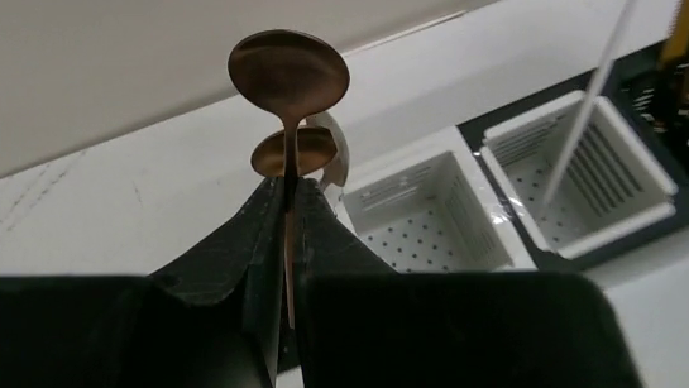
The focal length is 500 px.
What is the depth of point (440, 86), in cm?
46.6
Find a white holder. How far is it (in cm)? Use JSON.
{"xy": [615, 192], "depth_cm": 32.0}
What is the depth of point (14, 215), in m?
0.47
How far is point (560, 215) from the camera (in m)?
0.38
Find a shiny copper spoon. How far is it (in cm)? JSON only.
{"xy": [292, 75], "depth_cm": 13.2}
